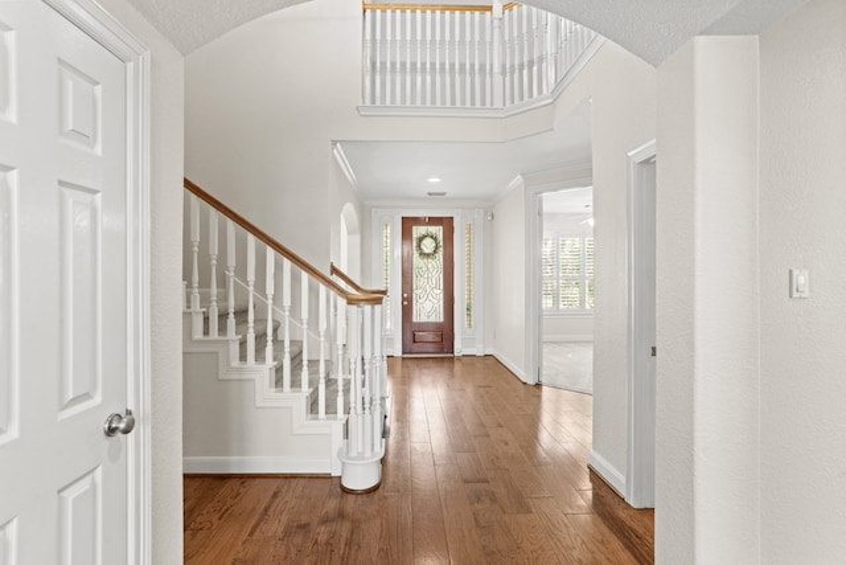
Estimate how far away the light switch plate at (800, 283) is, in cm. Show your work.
Opposite edges: (798, 268), (800, 298)
Actual size ≈ 9.7 cm
Apparent size = √((800 - 798)² + (298 - 268)²) = 30 px
Focal length ≈ 460 px
Distance = focal length × actual size / apparent size = 460 × 9.7 / 30 = 148.7 cm
